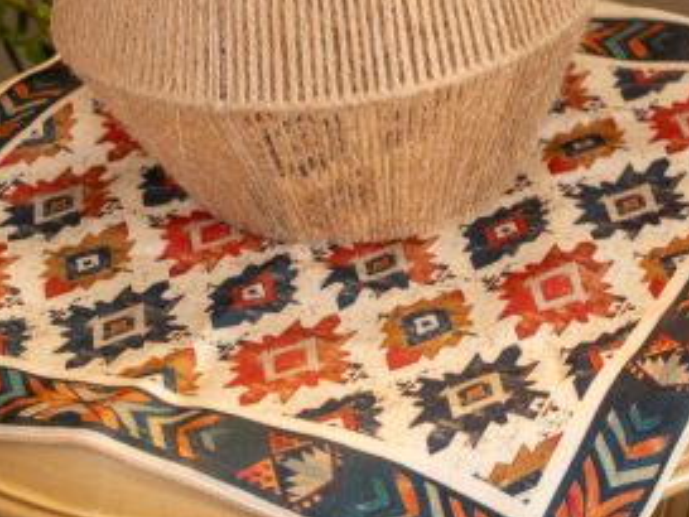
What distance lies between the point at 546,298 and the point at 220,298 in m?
0.17

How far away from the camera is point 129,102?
973 millimetres

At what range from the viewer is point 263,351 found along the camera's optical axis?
3.15 feet

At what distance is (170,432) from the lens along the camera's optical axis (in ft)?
2.95

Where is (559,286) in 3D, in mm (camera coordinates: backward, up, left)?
(-977, -14, -112)

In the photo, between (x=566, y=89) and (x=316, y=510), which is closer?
(x=316, y=510)

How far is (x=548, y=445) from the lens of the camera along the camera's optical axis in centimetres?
87

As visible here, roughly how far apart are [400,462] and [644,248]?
21 centimetres

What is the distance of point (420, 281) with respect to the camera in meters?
1.01

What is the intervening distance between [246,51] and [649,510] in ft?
0.95

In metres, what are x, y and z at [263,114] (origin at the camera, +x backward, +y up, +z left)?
(-0.93, 0.07, 0.04)

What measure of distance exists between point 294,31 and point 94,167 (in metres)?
0.28

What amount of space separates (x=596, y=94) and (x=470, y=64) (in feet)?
0.77

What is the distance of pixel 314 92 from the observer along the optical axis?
914 millimetres

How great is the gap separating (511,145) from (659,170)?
0.09 m

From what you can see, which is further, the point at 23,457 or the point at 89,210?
the point at 89,210

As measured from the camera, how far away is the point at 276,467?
88cm

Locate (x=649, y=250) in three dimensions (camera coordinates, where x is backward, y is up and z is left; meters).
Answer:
(-0.99, 0.00, -0.16)

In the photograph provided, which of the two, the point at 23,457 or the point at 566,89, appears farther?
the point at 566,89

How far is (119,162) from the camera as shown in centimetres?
115

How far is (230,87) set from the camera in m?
0.92
